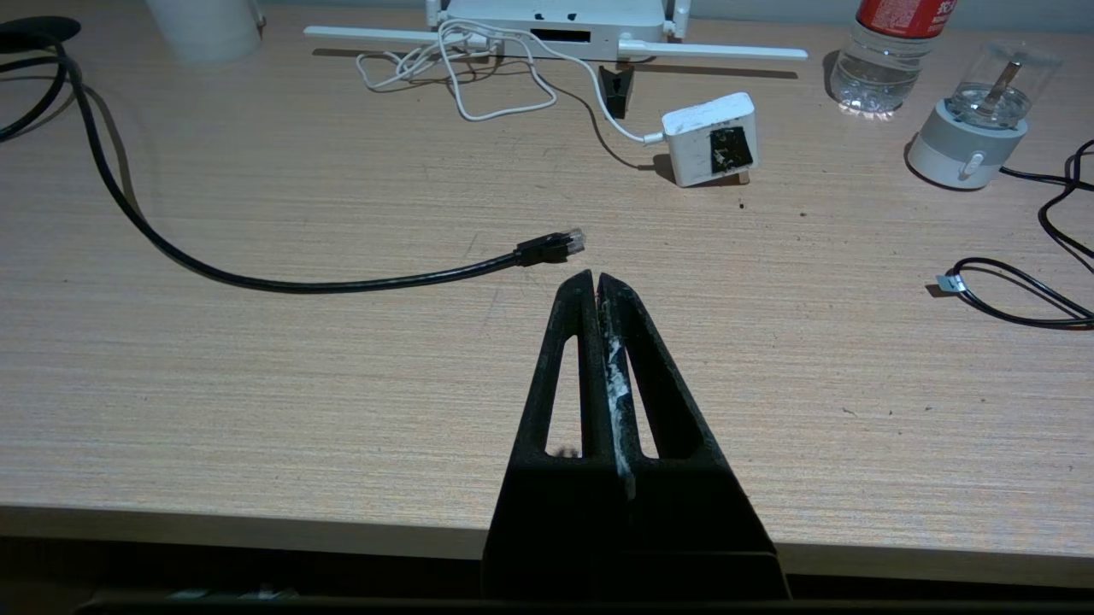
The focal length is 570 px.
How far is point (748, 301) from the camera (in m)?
0.312
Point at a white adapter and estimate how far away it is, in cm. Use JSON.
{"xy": [712, 126], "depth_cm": 35.4}
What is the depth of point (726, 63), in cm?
50.9
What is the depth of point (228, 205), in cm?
36.5
